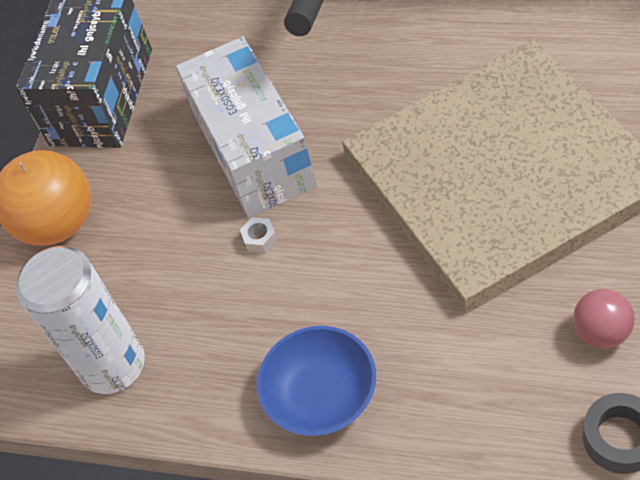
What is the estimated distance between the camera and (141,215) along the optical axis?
888mm

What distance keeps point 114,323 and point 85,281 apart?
57 mm

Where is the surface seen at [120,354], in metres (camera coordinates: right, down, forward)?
(-0.147, 0.084, 0.761)

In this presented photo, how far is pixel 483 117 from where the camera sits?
2.825ft

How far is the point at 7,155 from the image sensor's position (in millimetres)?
2224

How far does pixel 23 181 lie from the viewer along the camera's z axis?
2.732 feet

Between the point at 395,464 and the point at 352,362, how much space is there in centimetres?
8.3

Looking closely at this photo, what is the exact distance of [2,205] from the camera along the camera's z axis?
0.837m

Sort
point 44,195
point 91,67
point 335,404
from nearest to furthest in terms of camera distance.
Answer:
point 335,404, point 44,195, point 91,67

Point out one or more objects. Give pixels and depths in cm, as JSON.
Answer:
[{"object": "ball", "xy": [603, 318], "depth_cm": 72.3}]

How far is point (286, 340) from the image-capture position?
0.771m

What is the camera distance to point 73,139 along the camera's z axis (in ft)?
3.064

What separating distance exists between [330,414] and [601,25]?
1.441ft

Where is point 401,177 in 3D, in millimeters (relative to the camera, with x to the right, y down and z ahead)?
(66, -51, 839)

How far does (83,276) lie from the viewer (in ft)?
2.282

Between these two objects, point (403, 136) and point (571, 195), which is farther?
point (403, 136)

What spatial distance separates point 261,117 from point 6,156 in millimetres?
1519

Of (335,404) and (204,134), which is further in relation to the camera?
(204,134)
